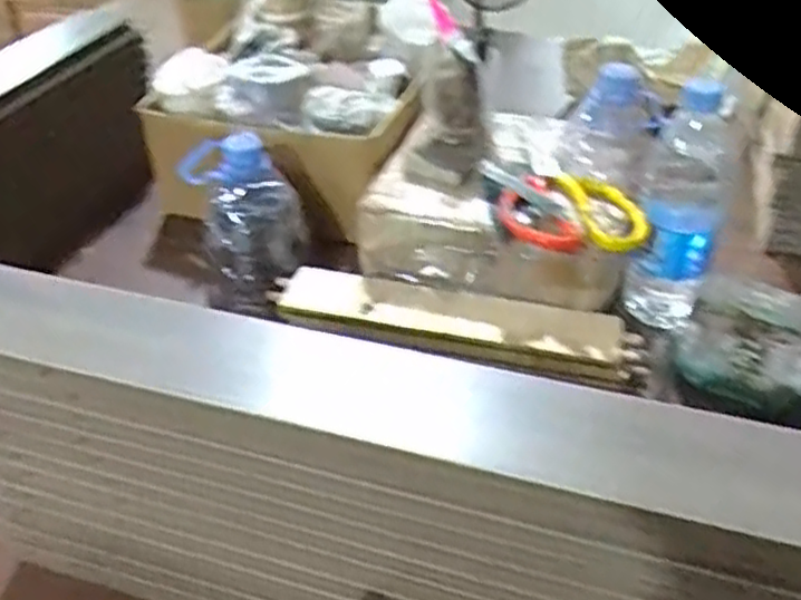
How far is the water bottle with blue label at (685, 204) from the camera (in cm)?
63.0
